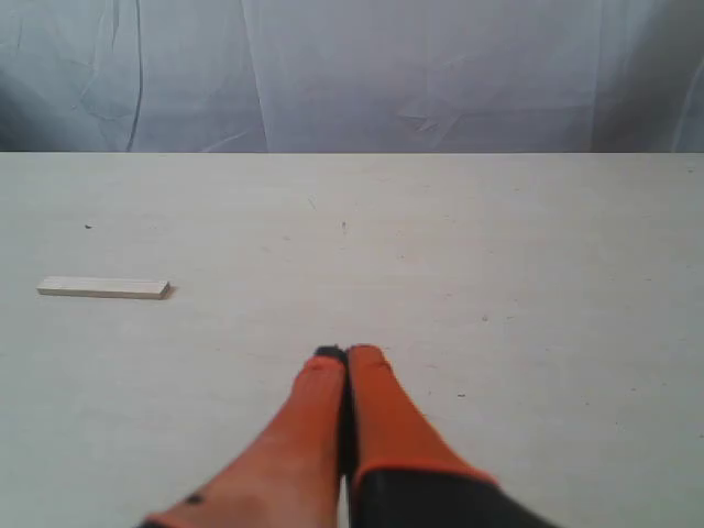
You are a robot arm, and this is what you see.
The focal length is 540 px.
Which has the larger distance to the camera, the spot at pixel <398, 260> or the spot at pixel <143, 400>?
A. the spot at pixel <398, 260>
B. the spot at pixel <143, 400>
A
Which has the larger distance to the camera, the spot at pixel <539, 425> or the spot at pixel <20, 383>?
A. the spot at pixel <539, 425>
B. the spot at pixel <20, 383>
B
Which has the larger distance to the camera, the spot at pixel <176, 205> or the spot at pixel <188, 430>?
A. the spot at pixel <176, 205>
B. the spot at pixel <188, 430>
A
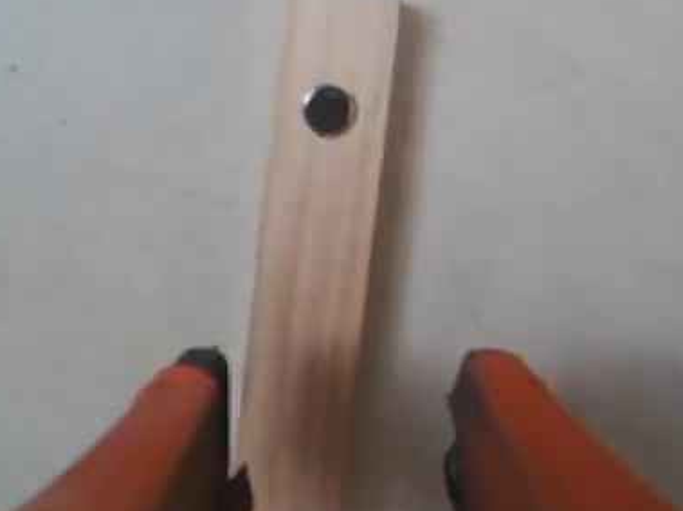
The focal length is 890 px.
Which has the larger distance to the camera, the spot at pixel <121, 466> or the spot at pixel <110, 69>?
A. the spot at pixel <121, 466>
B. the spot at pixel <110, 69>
B
